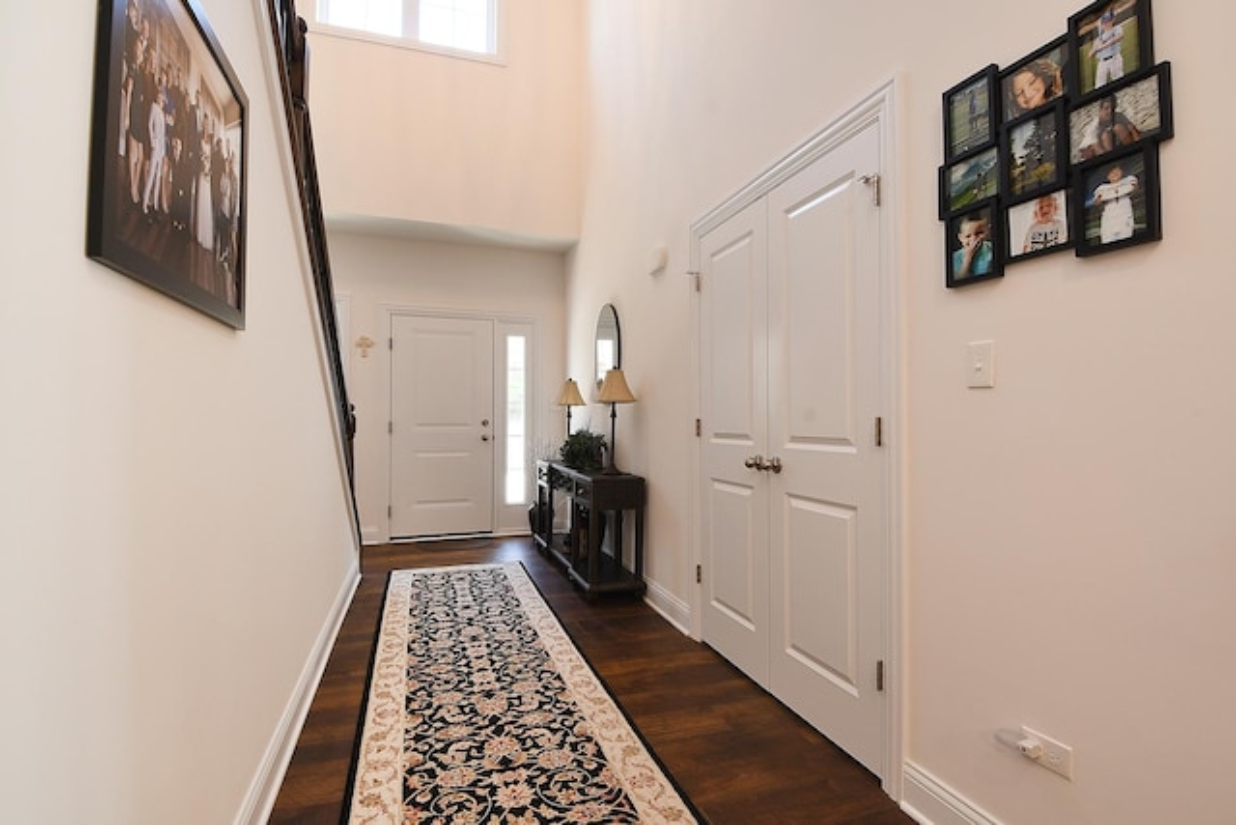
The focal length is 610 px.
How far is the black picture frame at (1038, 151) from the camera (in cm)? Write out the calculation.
Edge pixels: (1061, 101), (1007, 201)
Physical size: about 26.2 cm
Apparent size = sqrt((1061 - 1007)^2 + (201 - 101)^2) = 114 px
Distance = focal length * physical size / apparent size = 610 * 26.2 / 114 = 140.2 cm
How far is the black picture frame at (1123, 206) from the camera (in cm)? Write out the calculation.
Edge pixels: (1156, 143), (1078, 256)
Physical size: about 27.8 cm
Apparent size = sqrt((1156 - 1078)^2 + (256 - 143)^2) = 137 px
Distance = focal length * physical size / apparent size = 610 * 27.8 / 137 = 123.8 cm
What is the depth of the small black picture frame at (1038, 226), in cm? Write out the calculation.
Edge pixels: (1065, 190), (1008, 261)
Physical size: about 20.7 cm
Apparent size = sqrt((1065 - 1008)^2 + (261 - 190)^2) = 91 px
Distance = focal length * physical size / apparent size = 610 * 20.7 / 91 = 138.8 cm
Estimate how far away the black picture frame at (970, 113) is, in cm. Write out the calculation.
Edge pixels: (997, 65), (945, 161)
Physical size: about 27.8 cm
Apparent size = sqrt((997 - 945)^2 + (161 - 65)^2) = 109 px
Distance = focal length * physical size / apparent size = 610 * 27.8 / 109 = 155.6 cm
